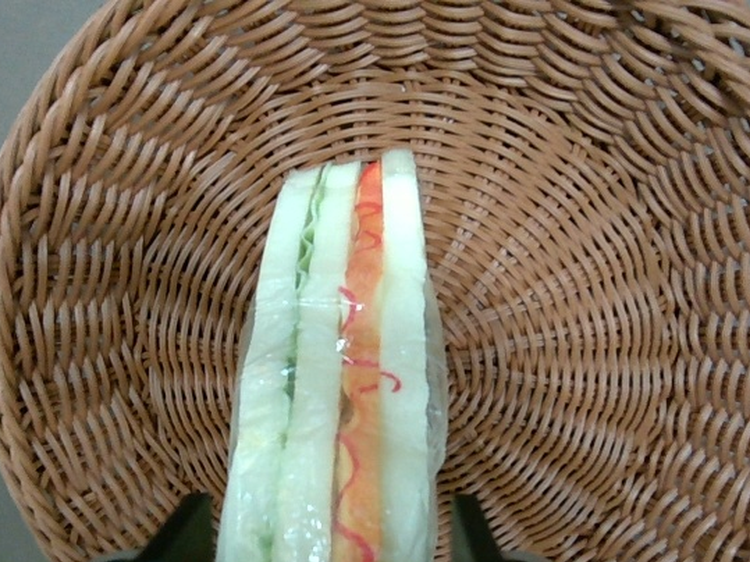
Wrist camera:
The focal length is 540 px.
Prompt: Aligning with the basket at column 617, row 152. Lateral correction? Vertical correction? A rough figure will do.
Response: 100 mm right and 114 mm up

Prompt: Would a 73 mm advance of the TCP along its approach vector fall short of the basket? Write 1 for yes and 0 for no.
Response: 0

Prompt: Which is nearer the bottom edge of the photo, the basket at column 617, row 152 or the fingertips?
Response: the fingertips

